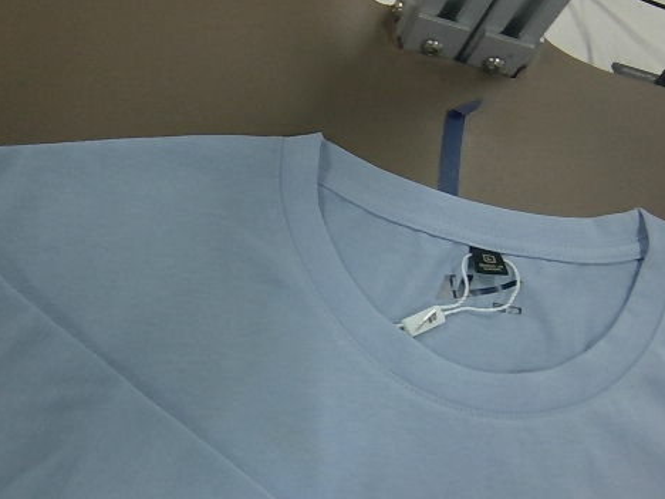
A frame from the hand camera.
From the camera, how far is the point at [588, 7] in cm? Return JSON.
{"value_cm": 58.8}
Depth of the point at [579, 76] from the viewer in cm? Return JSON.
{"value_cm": 36.7}
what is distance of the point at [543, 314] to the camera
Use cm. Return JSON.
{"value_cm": 29.3}
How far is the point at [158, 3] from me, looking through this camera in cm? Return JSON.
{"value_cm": 31.2}
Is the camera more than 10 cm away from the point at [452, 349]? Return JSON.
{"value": true}
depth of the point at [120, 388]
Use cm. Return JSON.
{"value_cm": 22.9}
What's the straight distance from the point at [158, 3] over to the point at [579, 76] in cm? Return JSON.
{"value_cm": 22.2}
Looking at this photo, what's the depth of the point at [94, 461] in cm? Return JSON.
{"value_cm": 21.6}
